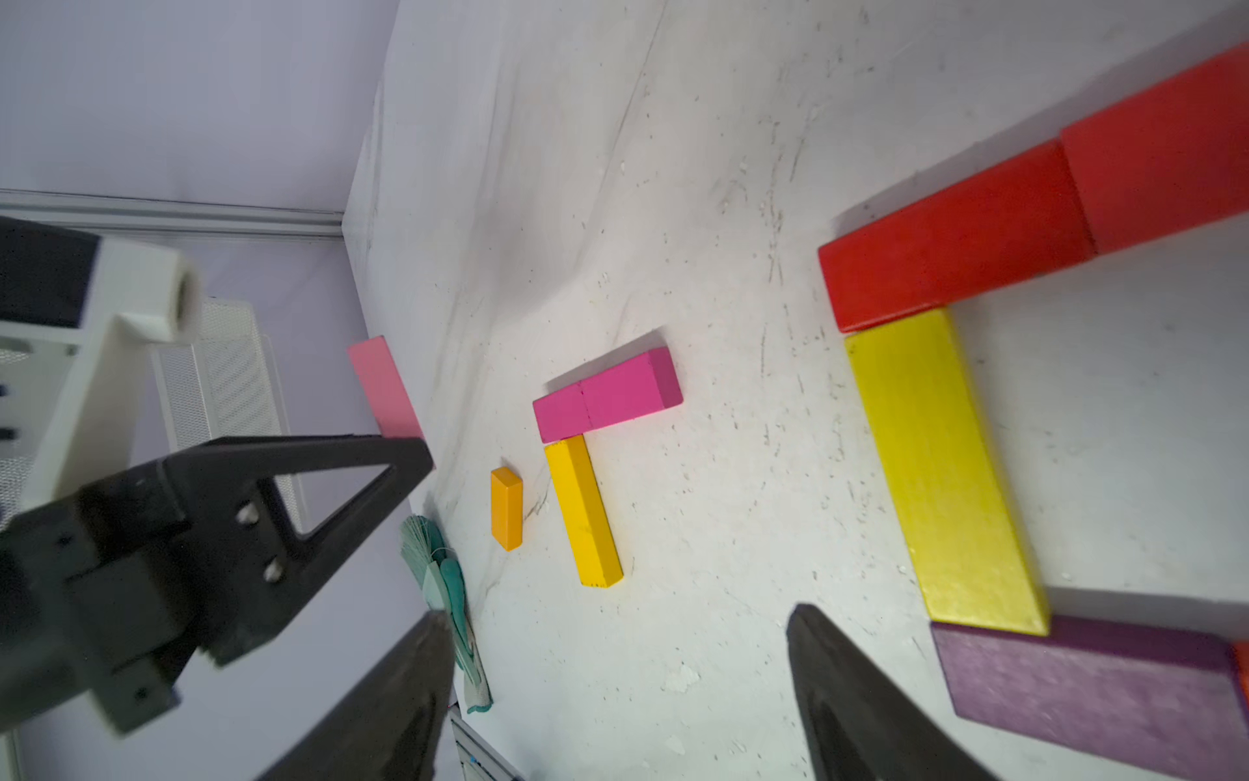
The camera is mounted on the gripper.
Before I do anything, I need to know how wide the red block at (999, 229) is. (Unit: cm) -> 2.9 centimeters
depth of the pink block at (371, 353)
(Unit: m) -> 0.206 meters
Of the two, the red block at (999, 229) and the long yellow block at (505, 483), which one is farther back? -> the long yellow block
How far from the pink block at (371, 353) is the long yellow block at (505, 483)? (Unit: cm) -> 19.0 centimeters
